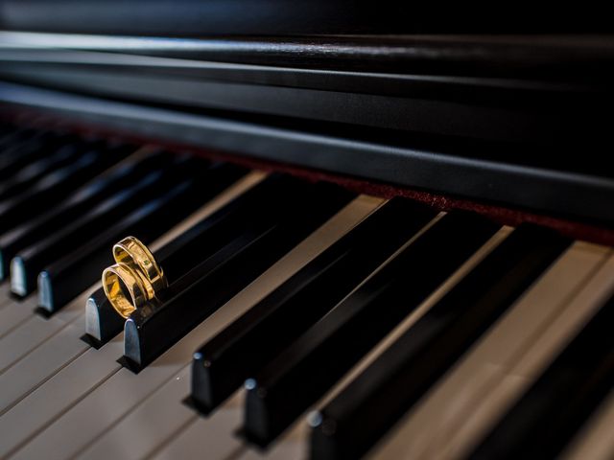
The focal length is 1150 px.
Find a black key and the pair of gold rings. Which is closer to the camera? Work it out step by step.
Black key: at (358, 326), depth ≈ 29.1 cm
Pair of gold rings: at (132, 277), depth ≈ 32.3 cm
Comparison: 29.1 < 32.3
Answer: black key
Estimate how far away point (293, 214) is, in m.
0.356
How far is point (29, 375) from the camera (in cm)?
33.2
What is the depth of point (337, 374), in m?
0.284
